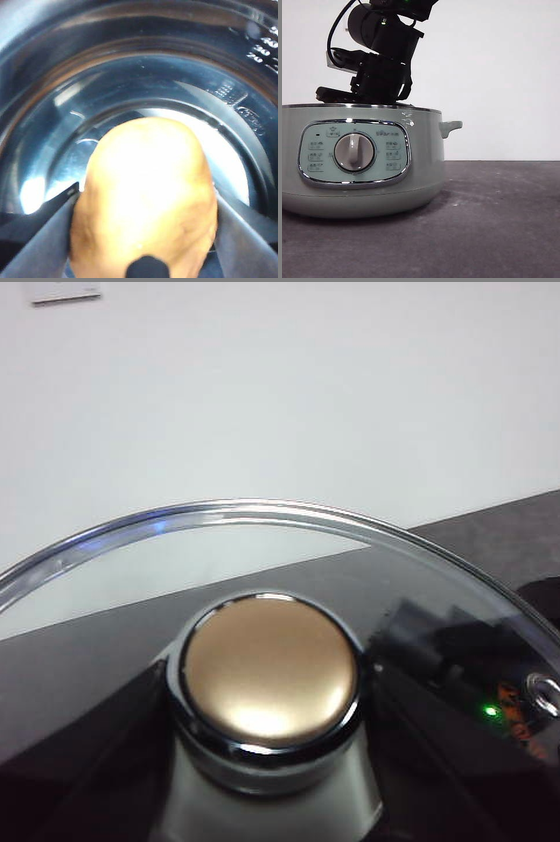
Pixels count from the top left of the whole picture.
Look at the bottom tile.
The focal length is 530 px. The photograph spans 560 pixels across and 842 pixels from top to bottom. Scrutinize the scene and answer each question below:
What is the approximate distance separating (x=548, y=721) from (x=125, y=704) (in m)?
0.147

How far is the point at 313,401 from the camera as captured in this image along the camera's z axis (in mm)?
848

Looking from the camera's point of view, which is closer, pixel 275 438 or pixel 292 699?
pixel 292 699

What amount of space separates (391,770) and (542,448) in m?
1.127

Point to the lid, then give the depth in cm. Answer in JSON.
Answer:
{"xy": [60, 562], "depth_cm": 19.7}

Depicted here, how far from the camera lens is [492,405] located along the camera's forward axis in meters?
0.982

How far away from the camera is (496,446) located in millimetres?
1033

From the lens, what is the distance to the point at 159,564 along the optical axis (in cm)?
64.9

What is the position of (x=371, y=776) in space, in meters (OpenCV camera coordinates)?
(0.020, 0.047, 0.118)

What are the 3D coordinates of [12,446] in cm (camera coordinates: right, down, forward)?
(-35.9, -15.4, 70.7)

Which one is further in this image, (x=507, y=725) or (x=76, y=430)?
(x=76, y=430)

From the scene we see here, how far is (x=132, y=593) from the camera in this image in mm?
672

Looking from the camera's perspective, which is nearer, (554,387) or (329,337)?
(329,337)

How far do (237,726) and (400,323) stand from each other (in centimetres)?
87.3

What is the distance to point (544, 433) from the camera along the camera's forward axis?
1.059 metres

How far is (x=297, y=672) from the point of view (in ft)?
0.343

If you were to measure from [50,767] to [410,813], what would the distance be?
0.199ft

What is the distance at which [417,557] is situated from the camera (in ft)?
0.689
